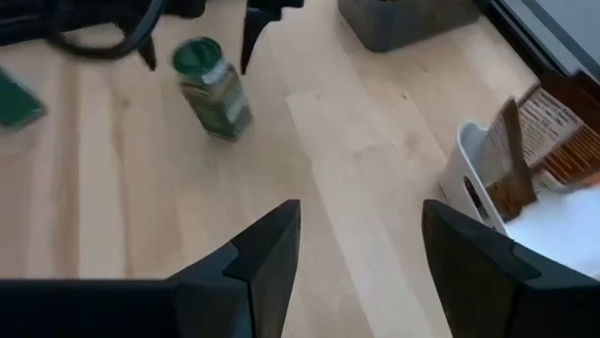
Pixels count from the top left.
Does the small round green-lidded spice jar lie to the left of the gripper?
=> Yes.
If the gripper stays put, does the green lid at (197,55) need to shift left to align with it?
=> No.
